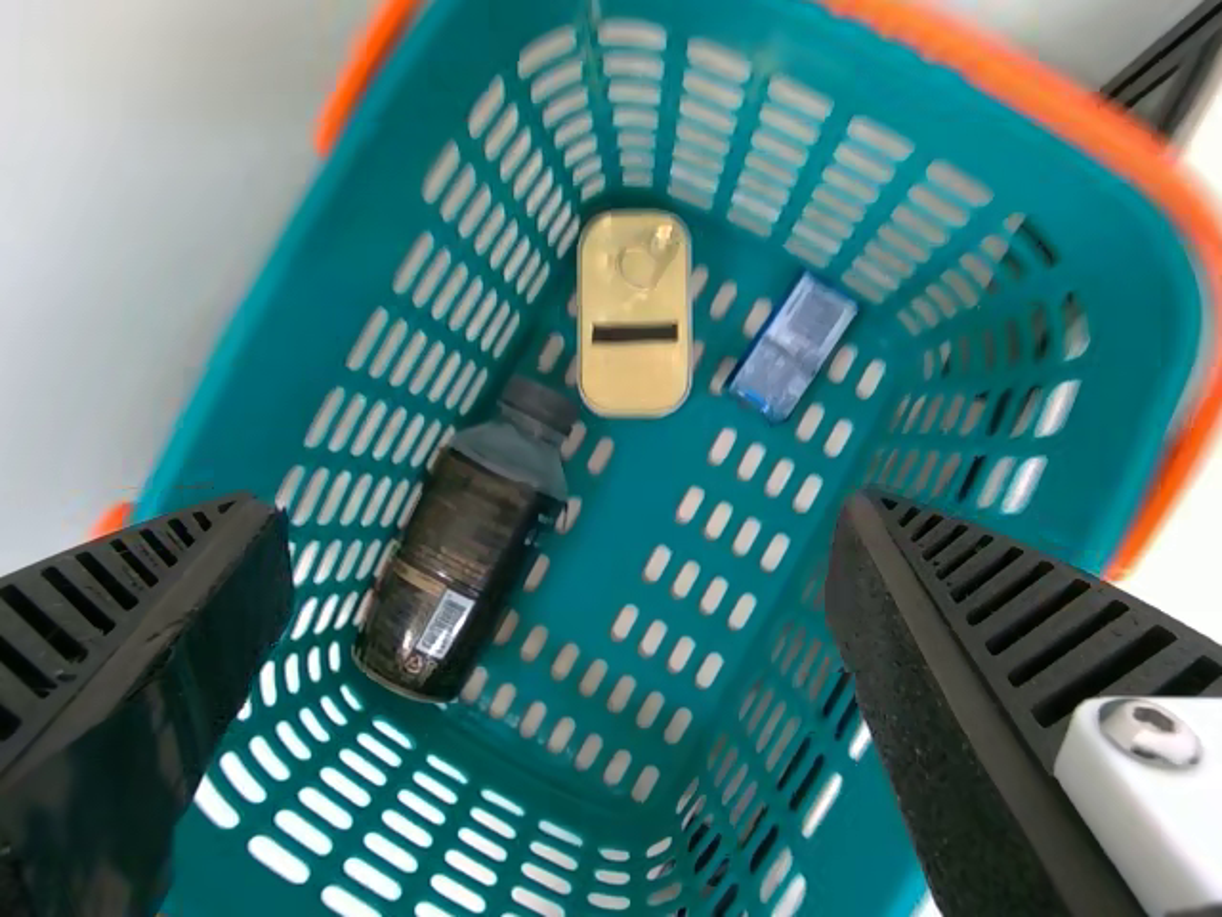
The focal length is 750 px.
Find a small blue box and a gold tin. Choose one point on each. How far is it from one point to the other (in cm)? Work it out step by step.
Small blue box: pixel (799, 335), depth ≈ 39.2 cm
Gold tin: pixel (634, 253), depth ≈ 37.4 cm
Offset in the image plane ≈ 9.5 cm
Depth offset = 39.2 - 37.4 = 1.8 cm
Distance = sqrt(offset in the image plane^2 + depth offset^2) = sqrt(9.5^2 + 1.8^2) = 9.7 cm
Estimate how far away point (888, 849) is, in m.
0.219
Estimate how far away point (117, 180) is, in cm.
31.4
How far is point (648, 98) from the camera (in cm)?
32.0
